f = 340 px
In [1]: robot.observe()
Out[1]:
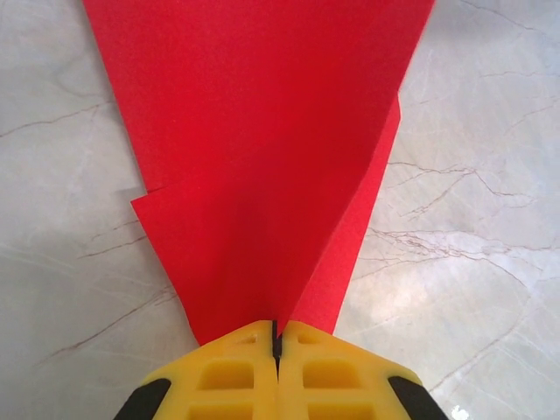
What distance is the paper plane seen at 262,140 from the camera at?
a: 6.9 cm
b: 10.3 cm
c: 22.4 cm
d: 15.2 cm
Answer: b
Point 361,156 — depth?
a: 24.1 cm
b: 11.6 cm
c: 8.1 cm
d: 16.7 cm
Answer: b
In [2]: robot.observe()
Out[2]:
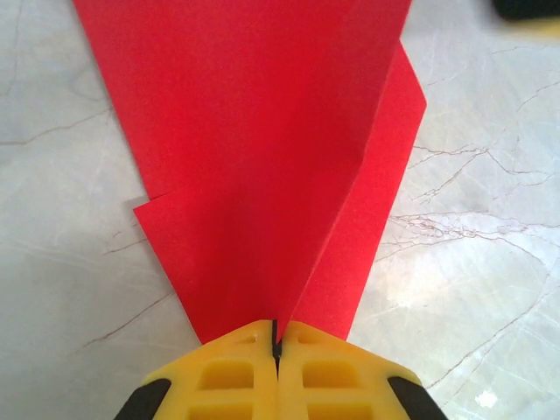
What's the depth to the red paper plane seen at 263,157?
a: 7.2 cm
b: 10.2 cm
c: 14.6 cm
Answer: b
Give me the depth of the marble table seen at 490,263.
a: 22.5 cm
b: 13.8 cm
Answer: b
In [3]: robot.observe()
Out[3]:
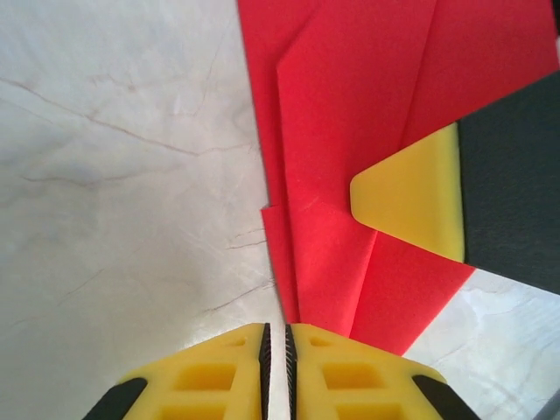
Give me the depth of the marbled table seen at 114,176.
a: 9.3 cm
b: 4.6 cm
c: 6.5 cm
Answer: a
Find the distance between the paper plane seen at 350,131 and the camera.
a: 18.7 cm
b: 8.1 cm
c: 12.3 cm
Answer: c
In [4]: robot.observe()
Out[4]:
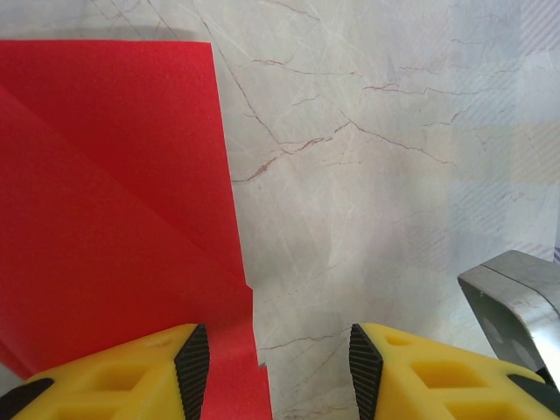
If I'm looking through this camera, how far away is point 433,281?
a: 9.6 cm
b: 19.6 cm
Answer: b
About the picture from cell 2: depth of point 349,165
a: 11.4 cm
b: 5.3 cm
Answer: a
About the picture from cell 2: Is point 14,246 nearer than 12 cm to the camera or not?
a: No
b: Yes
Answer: b
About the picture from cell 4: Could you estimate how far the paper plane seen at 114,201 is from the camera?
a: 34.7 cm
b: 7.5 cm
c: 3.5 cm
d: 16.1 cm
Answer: b
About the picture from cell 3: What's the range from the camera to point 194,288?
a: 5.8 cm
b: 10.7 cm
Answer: b
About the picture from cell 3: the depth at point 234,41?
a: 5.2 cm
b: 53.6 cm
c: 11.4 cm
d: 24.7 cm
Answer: c
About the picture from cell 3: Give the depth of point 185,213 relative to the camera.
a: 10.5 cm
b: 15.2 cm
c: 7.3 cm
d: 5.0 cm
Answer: a
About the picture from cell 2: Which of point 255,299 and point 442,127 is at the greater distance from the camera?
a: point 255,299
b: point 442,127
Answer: b
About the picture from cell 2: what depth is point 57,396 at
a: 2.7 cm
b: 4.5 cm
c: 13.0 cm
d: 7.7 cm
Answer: d
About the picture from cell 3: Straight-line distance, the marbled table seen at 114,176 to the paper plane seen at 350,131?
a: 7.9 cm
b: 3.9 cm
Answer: a
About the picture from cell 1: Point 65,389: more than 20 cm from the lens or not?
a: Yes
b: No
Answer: b
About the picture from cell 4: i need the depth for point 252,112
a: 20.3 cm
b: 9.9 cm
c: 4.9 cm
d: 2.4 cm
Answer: b
